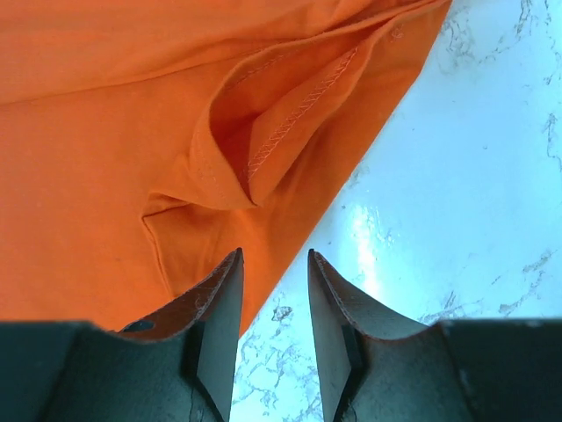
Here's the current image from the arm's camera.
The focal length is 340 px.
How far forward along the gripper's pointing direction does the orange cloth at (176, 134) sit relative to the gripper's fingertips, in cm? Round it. approximately 7 centimetres
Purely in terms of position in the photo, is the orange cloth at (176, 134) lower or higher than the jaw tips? higher
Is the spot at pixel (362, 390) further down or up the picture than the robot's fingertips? down
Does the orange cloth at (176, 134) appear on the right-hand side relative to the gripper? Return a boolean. false
